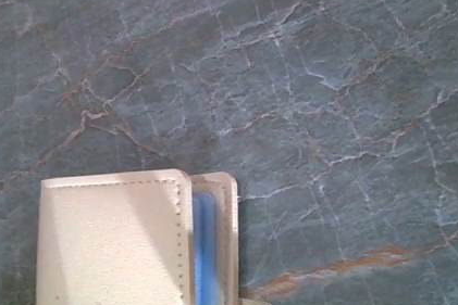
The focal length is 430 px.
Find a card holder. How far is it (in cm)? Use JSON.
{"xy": [110, 267], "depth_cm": 13.1}
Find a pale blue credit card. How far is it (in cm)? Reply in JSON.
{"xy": [205, 240], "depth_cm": 13.0}
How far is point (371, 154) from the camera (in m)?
0.13
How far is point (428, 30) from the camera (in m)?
0.13
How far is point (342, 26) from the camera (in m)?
0.14
